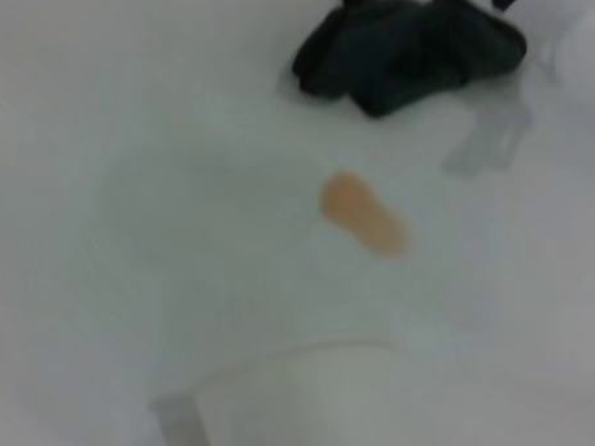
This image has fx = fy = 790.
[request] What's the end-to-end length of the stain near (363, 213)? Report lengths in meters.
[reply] My estimate is 0.048 meters.
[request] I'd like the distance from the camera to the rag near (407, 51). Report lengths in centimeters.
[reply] The rag near (407, 51) sits about 40.3 centimeters away.
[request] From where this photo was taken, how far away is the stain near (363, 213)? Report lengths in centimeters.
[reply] Approximately 37.1 centimeters.
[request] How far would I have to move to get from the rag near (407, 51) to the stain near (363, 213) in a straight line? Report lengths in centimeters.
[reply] About 9.4 centimeters, straight-line.
